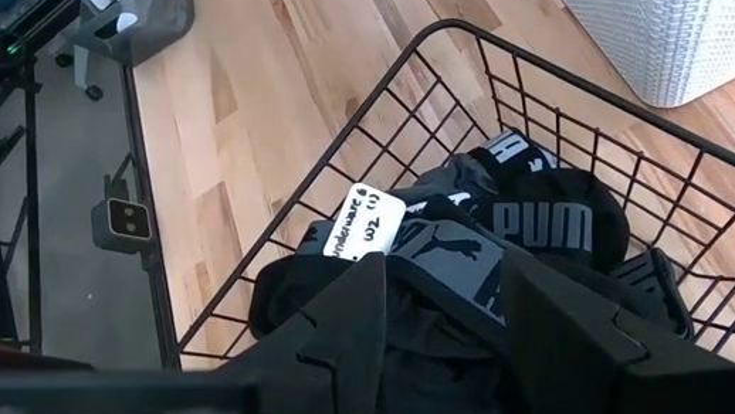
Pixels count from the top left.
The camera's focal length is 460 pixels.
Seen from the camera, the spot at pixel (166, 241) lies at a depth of 49.5 cm.
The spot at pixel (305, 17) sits 49.0 cm from the camera.
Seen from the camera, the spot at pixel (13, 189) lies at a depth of 242.7 cm.
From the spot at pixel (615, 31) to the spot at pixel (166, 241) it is 44.9 cm.
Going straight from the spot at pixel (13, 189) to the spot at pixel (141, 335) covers 130.1 cm.
